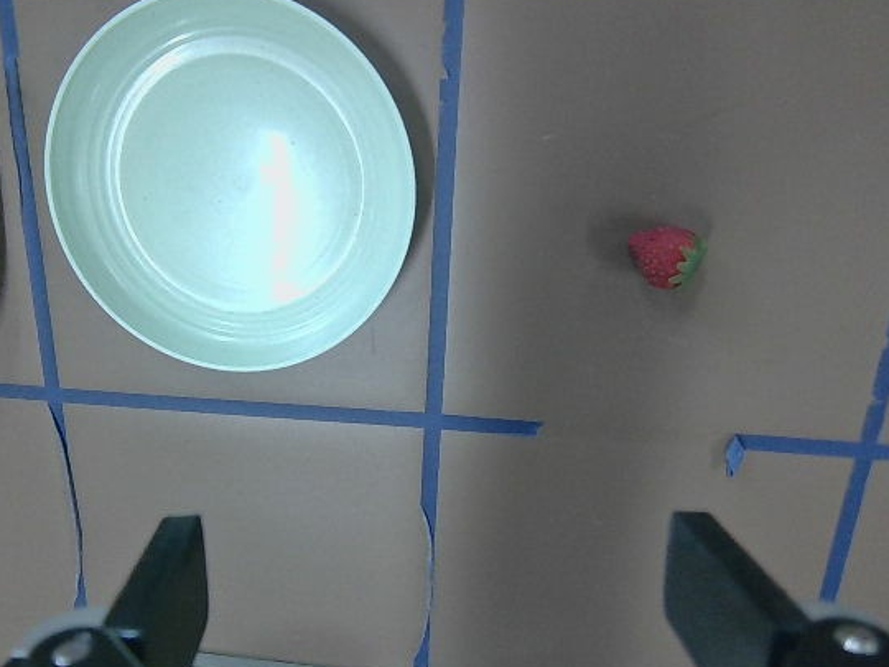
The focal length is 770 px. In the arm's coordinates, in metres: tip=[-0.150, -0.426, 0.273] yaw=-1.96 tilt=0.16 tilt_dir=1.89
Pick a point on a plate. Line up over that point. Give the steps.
Plate: at (231, 190)
Where the gripper would land: (470, 262)
Error right in the image ≈ -0.128 m
Error up in the image ≈ 0.040 m
Image right, in the arm's axes = (cos(yaw), sin(yaw)) = (cos(-1.96), sin(-1.96)) = (-0.379, -0.925)
Image up, in the arm's axes = (-sin(yaw), cos(yaw)) = (0.925, -0.379)
Move = error right × image right + error up × image up = -0.128 × (-0.379, -0.925) + 0.040 × (0.925, -0.379) = (0.086, 0.103) m
Goal = tip + move = (-0.150, -0.426) + (0.086, 0.103) = (-0.064, -0.323) m
Length of the move = √(0.086² + 0.103²) = 0.134 m
Already lined up (within 0.02 m)? 0.134 ≥ 0.02, so no
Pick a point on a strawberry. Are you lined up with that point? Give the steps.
Strawberry: at (667, 252)
Where the gripper would land: (470, 262)
Error right in the image ≈ 0.096 m
Error up in the image ≈ 0.011 m
Image right, in the arm's axes = (cos(yaw), sin(yaw)) = (cos(-1.96), sin(-1.96)) = (-0.379, -0.925)
Image up, in the arm's axes = (-sin(yaw), cos(yaw)) = (0.925, -0.379)
Move = error right × image right + error up × image up = 0.096 × (-0.379, -0.925) + 0.011 × (0.925, -0.379) = (-0.026, -0.093) m
Goal = tip + move = (-0.150, -0.426) + (-0.026, -0.093) = (-0.176, -0.519) m
Length of the move = √((-0.026)² + (-0.093)²) = 0.097 m
Lined up (within 0.02 m)? 0.097 ≥ 0.02, so no
